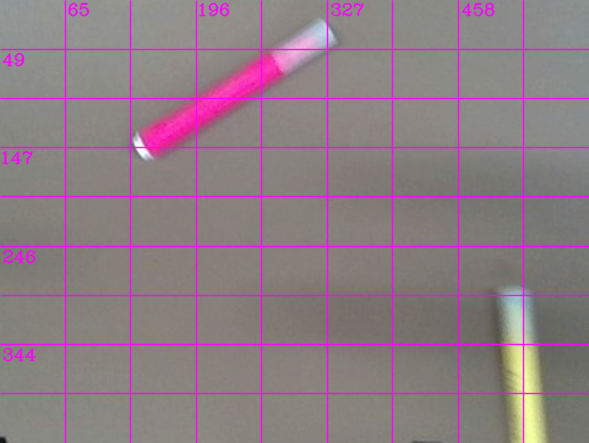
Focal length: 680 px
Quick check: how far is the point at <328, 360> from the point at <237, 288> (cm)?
Roughly 7.7 cm.

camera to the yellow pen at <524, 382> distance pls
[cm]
Roughly 45.1 cm.

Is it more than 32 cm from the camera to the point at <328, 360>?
Yep.

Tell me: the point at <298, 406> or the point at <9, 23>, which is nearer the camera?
The point at <9, 23>.

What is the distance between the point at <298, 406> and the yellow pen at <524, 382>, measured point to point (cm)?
Roughly 14.8 cm.

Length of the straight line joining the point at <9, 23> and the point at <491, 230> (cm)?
Roughly 31.3 cm.

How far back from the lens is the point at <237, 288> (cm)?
Roughly 43.2 cm.

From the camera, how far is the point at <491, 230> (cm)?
Roughly 42.6 cm.

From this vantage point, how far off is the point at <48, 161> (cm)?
Roughly 40.8 cm.

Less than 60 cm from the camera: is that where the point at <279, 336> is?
Yep.

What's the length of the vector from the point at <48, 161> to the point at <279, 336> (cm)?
Roughly 18.1 cm.

